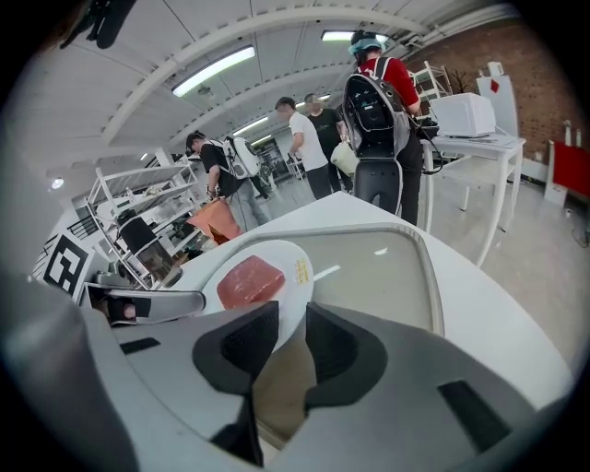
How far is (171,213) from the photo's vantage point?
178.3cm

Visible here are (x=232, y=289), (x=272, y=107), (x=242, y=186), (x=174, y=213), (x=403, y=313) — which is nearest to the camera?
(x=403, y=313)

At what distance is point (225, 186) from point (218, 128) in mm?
3737

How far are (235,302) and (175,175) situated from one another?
372.2 cm

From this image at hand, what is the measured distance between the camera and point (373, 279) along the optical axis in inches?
5.17

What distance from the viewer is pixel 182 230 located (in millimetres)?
1934

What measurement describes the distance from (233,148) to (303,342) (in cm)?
153.4

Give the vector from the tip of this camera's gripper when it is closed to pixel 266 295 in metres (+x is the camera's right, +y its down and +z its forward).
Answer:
(-0.019, 0.006, 0.019)

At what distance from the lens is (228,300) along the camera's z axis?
0.424 ft

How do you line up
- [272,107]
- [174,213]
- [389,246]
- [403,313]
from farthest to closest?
1. [272,107]
2. [174,213]
3. [389,246]
4. [403,313]

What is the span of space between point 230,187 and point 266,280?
55.40 inches

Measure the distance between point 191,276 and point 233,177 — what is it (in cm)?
118.4

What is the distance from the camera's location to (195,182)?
247.0 centimetres

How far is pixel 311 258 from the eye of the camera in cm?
20.0

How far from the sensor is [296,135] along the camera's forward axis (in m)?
1.212

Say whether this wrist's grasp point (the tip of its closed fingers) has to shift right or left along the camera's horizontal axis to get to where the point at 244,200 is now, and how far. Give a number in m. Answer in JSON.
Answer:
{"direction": "left", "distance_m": 0.512}

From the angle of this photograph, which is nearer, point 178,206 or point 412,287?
point 412,287

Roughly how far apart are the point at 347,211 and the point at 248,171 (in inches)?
49.46

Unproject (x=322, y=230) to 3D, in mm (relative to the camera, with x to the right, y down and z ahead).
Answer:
(51, -7, 247)

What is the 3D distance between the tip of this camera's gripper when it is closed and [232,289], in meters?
0.062

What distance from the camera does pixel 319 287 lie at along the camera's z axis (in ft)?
0.502

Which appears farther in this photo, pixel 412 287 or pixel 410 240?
pixel 410 240

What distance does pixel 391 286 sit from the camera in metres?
0.116

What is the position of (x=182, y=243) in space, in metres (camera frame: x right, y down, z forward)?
(-1.599, 0.142, 1.676)

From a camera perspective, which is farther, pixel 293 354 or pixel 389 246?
pixel 389 246

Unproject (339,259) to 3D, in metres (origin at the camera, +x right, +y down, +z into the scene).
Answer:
(0.060, 0.034, 0.176)

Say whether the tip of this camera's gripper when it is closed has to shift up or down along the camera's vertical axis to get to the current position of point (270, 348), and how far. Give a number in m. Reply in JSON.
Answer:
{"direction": "down", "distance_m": 0.030}
